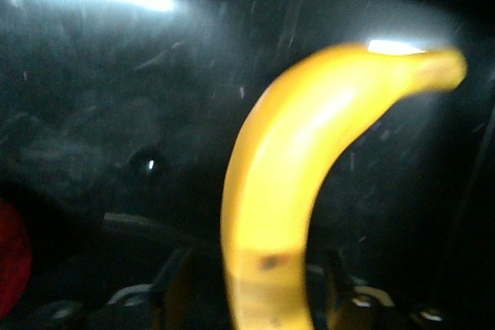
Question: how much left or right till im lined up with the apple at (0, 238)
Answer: Relative to the jaws, the side-to-side position of the apple at (0, 238) is 106 mm left.

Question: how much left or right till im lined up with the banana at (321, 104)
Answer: Relative to the jaws, the side-to-side position of the banana at (321, 104) is 25 mm right.

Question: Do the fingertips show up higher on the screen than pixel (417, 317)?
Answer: Yes.

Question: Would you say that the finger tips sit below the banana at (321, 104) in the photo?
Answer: Yes.

